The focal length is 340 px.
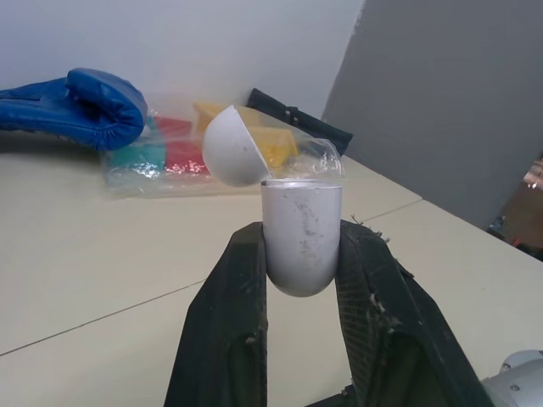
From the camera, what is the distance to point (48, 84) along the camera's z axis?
0.451m

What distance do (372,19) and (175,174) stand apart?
0.743 m

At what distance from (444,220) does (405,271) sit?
712mm

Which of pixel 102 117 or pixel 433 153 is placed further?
pixel 433 153

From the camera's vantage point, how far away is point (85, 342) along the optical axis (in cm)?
23.3

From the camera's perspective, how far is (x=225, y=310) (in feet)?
0.206

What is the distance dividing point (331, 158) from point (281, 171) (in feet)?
0.402

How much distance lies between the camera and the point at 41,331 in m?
0.231

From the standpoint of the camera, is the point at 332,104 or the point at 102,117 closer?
the point at 102,117

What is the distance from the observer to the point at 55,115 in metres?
0.404

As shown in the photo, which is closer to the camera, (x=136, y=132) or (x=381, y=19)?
(x=136, y=132)

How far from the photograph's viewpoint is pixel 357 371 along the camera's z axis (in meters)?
0.072

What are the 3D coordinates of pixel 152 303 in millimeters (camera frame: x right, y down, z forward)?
(-102, 81, 279)

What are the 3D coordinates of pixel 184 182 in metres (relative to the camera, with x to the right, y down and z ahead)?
(-0.123, -0.034, 0.459)

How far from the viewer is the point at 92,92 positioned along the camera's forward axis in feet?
1.349

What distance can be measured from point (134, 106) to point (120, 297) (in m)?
0.258

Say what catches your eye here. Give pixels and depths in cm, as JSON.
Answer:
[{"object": "case lid", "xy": [230, 146], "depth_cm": 9.2}, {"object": "earbud case", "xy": [301, 233], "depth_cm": 8.0}]

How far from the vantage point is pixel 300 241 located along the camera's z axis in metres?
0.080
